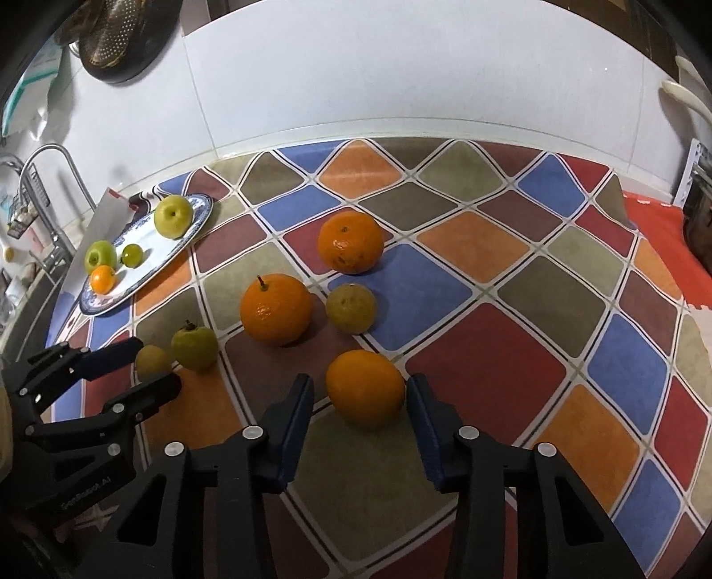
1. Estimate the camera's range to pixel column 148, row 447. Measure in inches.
~4.4 in
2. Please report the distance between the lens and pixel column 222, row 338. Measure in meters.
~0.161 m
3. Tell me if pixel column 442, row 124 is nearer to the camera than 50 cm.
yes
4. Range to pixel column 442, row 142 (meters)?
~0.241 m
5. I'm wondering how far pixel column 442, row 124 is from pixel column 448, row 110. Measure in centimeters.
~1.9 cm
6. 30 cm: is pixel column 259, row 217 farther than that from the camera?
no
